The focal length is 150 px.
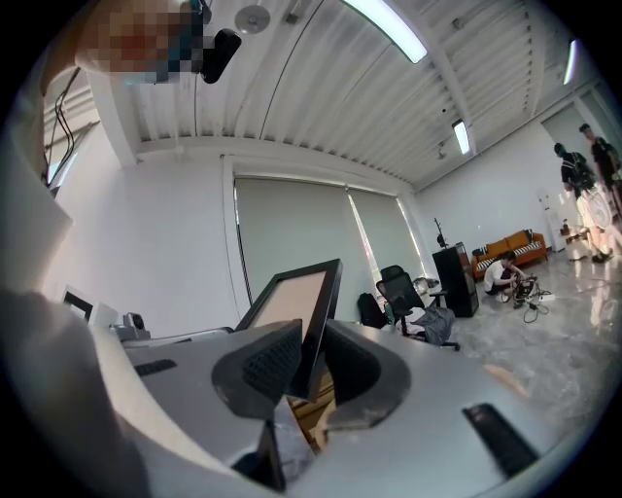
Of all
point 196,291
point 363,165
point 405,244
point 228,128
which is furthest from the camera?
point 405,244

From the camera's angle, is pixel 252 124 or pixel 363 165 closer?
pixel 252 124

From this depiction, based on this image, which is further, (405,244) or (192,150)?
(405,244)

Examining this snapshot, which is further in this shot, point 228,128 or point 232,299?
point 228,128

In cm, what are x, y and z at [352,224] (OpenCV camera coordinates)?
(61.7, -38.4, 227.0)

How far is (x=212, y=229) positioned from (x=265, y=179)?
3.273 ft

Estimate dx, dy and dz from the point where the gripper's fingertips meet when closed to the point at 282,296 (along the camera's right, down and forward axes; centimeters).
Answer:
(-2.7, -0.1, 4.9)

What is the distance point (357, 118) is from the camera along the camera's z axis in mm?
1522

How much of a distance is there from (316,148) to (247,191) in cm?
120.1

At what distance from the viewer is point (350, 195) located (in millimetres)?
2483

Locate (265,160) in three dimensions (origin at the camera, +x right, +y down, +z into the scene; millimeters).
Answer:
(-584, -1074, 1604)

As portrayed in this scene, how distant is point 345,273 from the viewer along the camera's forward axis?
191.8 cm

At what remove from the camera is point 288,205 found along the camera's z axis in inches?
70.98

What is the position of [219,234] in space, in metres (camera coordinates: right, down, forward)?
(-0.815, -0.117, 1.144)

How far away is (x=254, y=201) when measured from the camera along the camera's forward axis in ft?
5.23

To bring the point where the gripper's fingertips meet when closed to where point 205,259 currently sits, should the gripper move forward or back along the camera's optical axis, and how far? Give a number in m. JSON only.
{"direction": "forward", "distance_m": 0.931}

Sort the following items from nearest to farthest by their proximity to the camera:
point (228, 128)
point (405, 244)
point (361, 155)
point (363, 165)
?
point (228, 128) → point (361, 155) → point (363, 165) → point (405, 244)

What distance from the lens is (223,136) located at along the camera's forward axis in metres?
1.32

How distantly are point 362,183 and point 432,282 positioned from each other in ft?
8.21

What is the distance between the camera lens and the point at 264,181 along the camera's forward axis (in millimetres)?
1745

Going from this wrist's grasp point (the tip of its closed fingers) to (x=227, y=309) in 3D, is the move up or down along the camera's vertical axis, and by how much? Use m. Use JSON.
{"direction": "down", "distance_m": 0.428}

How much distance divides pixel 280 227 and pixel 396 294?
65.76 inches

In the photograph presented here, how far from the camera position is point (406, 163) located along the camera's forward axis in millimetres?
2693

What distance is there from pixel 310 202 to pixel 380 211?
162.5 cm

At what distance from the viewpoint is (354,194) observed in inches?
100.22

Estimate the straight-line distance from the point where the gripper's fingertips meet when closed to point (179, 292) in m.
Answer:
1.30

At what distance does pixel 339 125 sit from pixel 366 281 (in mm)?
2217
